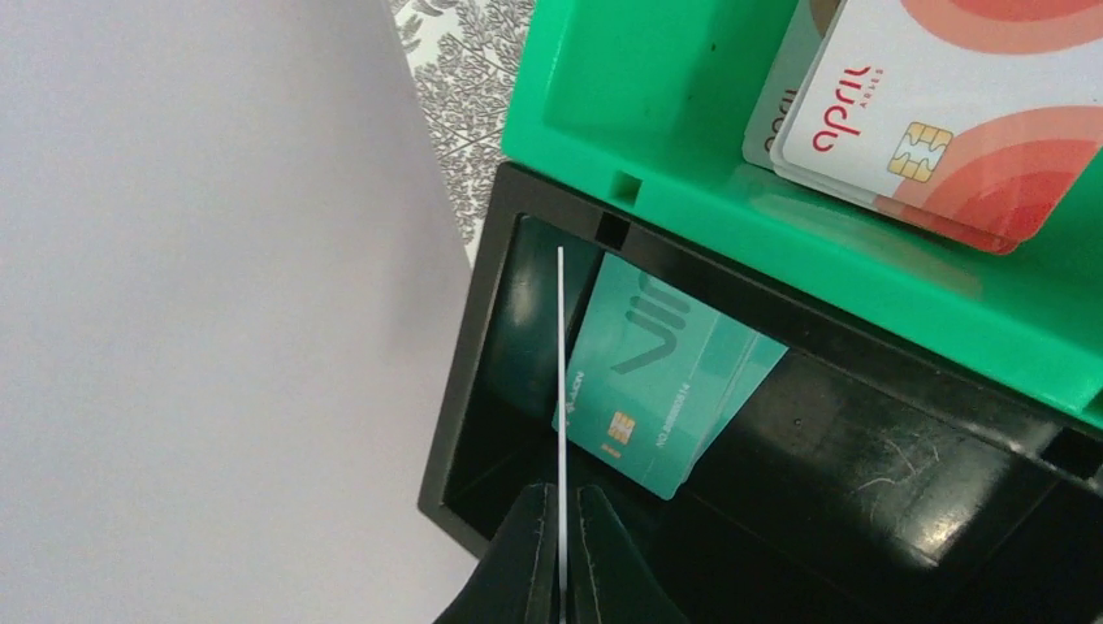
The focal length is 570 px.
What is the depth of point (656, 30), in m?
0.15
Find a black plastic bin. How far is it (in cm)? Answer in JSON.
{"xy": [890, 497], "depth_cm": 17.9}
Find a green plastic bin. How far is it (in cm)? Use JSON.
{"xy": [641, 78], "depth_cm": 15.3}
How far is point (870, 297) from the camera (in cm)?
10.1
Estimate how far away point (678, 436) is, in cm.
19.7
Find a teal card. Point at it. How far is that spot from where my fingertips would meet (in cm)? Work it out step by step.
Where the fingertips would meet: at (564, 514), depth ≈ 9.5 cm
Teal card: at (667, 367), depth ≈ 19.2 cm
Forward = object depth − fingertip depth = 19.2 − 9.5 = 9.7 cm
Right of the fingertips ≈ 3.7 cm
Down from the fingertips ≈ -1.5 cm
Total distance = √(forward² + right² + down²) = √(9.7² + 3.7² + (-1.5)²) = 10.5 cm
